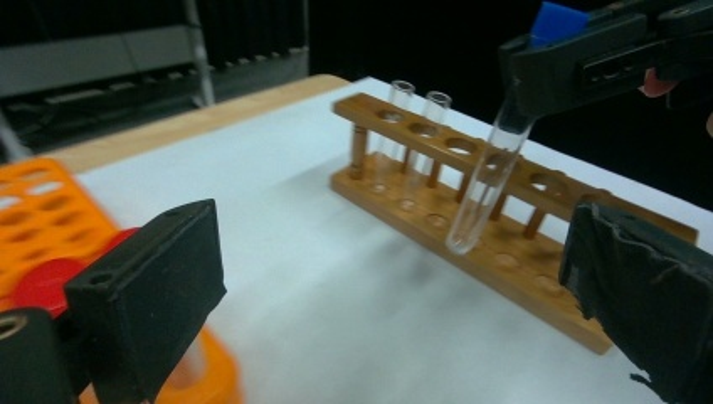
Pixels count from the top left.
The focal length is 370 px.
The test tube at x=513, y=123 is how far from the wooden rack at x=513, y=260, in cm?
It comes to 15 centimeters.
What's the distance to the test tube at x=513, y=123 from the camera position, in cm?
14 centimeters or so.
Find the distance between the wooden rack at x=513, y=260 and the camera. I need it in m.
Close to 0.27 meters.
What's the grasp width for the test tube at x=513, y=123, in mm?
Approximately 13 millimeters.
